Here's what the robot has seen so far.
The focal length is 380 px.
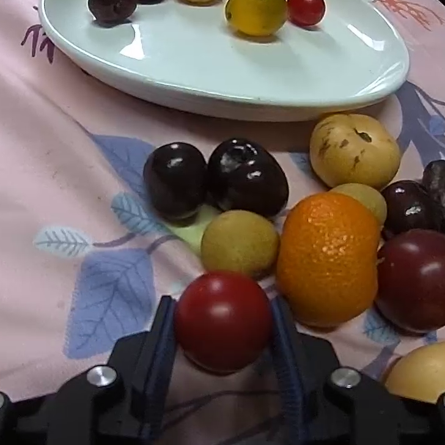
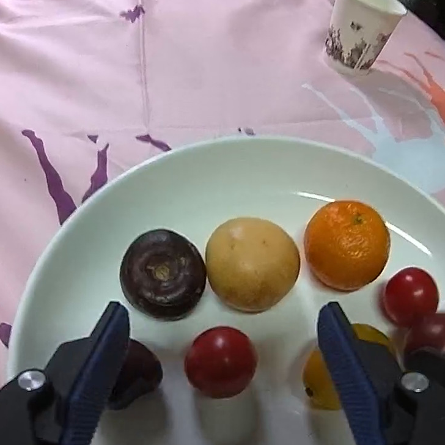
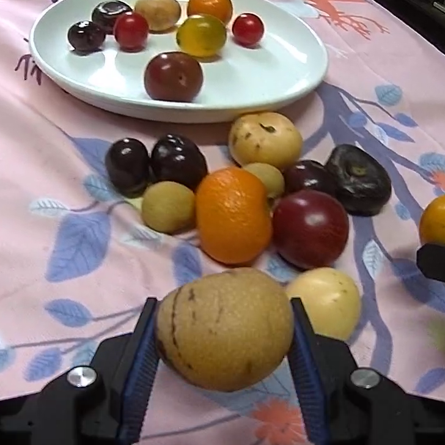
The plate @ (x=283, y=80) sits 306 mm from the camera.
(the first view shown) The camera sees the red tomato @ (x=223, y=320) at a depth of 102 mm.
